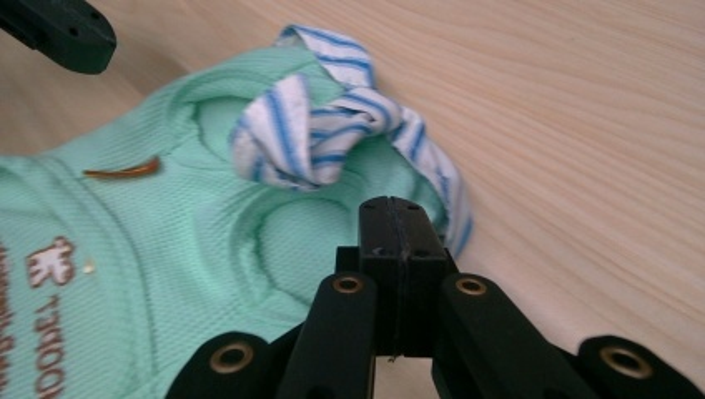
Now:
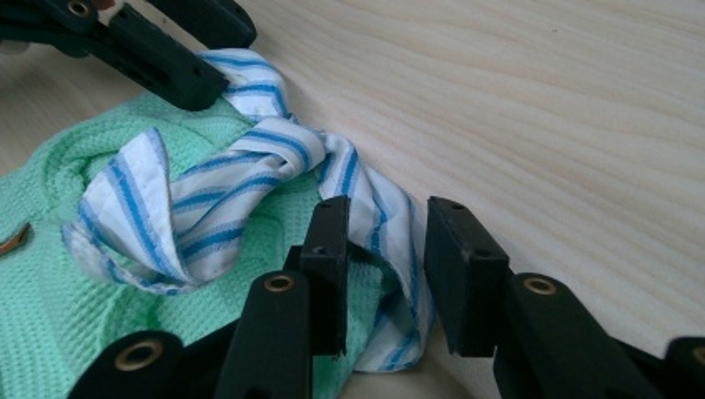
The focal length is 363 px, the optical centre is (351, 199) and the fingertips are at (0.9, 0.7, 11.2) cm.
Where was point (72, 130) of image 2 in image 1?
[190, 78]
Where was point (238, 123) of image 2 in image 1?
[336, 87]
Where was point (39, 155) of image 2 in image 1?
[159, 98]
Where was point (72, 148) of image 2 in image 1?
[188, 93]
